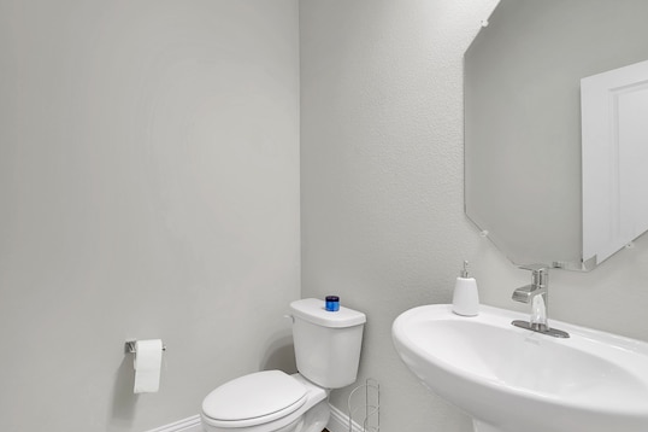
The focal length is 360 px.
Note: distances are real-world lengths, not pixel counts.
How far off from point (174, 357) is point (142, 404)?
0.24 meters

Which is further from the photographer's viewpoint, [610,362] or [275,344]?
[275,344]

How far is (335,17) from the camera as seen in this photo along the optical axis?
1833 mm

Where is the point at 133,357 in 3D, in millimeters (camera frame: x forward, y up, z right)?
(1597, -648, -875)

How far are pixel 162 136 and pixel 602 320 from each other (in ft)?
5.87

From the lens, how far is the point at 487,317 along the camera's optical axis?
110cm

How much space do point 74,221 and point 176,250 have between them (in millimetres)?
440

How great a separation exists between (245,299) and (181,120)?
0.98m

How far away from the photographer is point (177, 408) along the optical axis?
1.71m

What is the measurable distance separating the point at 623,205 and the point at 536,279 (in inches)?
10.8

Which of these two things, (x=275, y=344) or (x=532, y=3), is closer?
(x=532, y=3)

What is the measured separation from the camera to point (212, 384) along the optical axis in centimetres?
180

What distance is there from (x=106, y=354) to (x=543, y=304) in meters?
1.70

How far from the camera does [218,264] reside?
1.84 m

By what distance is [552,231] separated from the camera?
107cm

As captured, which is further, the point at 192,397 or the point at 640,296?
the point at 192,397

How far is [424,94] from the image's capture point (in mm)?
1394

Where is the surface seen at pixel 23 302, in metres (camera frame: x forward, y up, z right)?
(1.38, -0.34, -1.20)

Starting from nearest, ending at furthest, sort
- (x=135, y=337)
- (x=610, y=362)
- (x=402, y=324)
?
1. (x=610, y=362)
2. (x=402, y=324)
3. (x=135, y=337)

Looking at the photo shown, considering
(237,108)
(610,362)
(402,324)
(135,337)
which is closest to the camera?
(610,362)

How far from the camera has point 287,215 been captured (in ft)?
6.80

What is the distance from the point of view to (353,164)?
5.67ft

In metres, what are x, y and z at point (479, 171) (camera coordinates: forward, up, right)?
(1.23, 0.15, 0.53)
